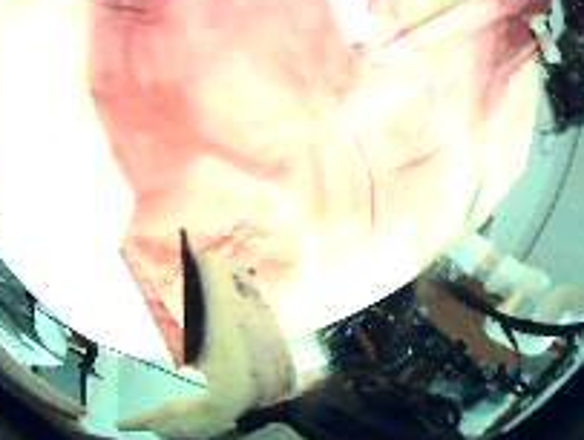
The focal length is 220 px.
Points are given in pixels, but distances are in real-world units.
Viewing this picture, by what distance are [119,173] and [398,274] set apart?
0.46 meters

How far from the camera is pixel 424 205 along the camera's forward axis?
0.30 meters

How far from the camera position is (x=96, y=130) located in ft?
0.40

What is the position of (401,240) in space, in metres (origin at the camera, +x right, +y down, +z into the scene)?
(0.163, 0.043, 0.338)

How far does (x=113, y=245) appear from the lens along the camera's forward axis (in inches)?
7.83

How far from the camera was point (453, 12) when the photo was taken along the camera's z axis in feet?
0.43

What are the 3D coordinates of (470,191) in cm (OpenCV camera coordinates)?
(33.3, -1.3, 35.8)

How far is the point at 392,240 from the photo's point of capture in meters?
0.33

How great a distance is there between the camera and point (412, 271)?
0.45m

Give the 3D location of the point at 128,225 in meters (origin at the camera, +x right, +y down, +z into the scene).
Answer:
(-0.148, 0.022, 0.184)

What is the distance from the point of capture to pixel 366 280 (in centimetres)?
38.1

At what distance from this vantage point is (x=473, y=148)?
0.926ft

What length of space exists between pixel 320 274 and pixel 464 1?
396mm

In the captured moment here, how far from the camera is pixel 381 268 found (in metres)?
0.38

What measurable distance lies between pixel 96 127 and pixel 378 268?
1.324 ft
